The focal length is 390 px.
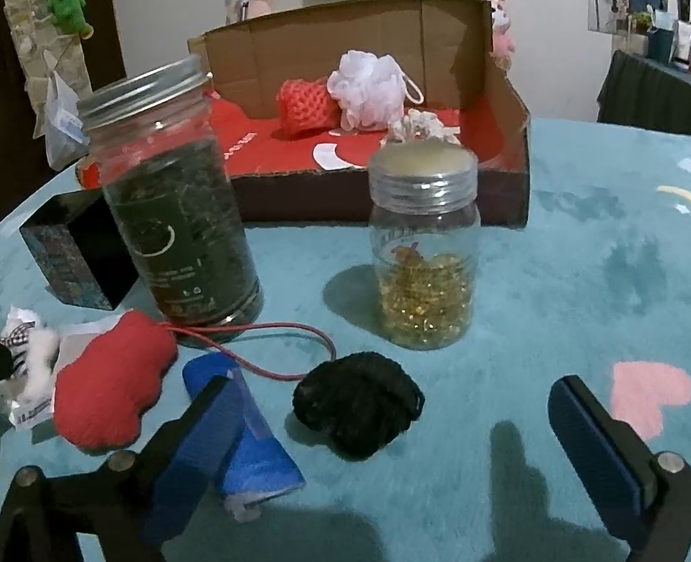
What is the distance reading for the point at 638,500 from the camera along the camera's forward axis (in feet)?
0.168

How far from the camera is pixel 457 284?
14.8 cm

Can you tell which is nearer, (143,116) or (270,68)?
(143,116)

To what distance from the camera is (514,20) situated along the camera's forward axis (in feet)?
2.972

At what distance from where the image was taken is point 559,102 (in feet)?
3.374

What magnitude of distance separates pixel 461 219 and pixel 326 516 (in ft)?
0.371

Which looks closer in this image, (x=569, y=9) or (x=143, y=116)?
(x=143, y=116)

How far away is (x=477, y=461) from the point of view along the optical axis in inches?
4.75

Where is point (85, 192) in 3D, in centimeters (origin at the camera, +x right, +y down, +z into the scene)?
(-16.8, -5.3, 20.6)

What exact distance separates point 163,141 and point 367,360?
0.107 meters

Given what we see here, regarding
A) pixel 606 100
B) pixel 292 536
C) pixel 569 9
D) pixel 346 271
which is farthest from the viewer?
pixel 606 100

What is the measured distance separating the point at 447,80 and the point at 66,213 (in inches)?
15.57

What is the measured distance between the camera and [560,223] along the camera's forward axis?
221 mm

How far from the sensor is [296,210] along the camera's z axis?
25.1 centimetres

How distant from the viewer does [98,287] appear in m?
0.206

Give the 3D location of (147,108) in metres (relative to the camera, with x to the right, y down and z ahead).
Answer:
(-0.072, -0.059, 0.116)

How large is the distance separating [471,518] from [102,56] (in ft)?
5.704
